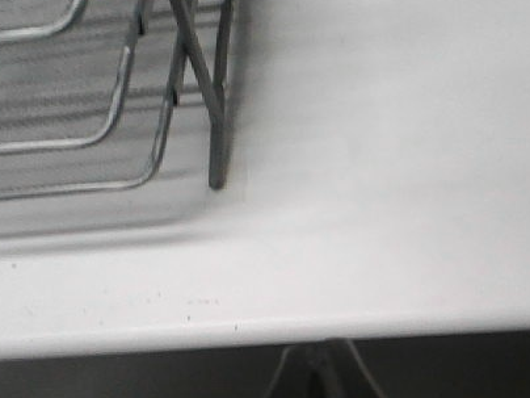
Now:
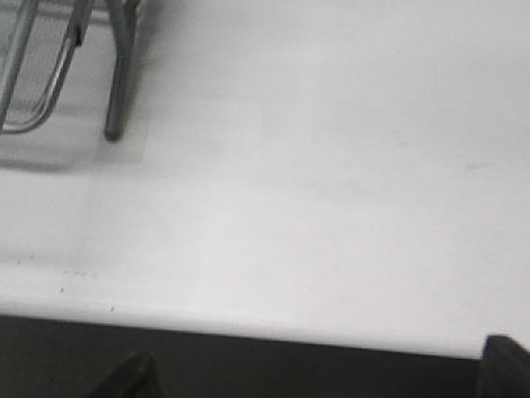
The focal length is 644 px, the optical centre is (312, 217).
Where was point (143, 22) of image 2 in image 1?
[230, 97]
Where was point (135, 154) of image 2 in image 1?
[239, 196]
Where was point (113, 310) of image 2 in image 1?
[236, 331]
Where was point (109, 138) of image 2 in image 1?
[213, 188]
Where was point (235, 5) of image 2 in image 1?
[308, 66]
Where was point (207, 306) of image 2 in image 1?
[324, 313]
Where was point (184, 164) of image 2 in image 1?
[282, 197]
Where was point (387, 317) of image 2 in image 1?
[506, 294]
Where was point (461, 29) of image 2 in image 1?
[519, 38]
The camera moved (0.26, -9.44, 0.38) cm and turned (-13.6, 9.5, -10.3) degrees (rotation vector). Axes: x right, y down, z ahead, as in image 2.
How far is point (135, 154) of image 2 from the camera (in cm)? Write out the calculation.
In image 1: (239, 196)
Lens distortion: small
Corrected for the turn = (239, 196) rotated by (13.6, -9.5, 10.3) degrees = (142, 12)
Shift in y = 12 - 154 = -142 px
Pixels from centre = 12 - 217 = -205 px
Depth = (focal length × move down - pixels from centre × move ahead) / shift = (644 × (-9.44) - (-205) × 0.38) / (-142) = (-6079.36 - (-77.9)) / (-142) = -6001.46 / (-142) = 42.3 cm
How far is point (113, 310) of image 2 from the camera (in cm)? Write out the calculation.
In image 1: (236, 331)
Lens distortion: small
Corrected for the turn = (236, 331) rotated by (13.6, -9.5, 10.3) degrees = (120, 153)
Shift in y = 153 - 310 = -157 px
Pixels from centre = 153 - 217 = -64 px
Depth = (focal length × move down - pixels from centre × move ahead) / shift = (644 × (-9.44) - (-64) × 0.38) / (-157) = (-6079.36 - (-24.32)) / (-157) = -6055.04 / (-157) = 38.6 cm
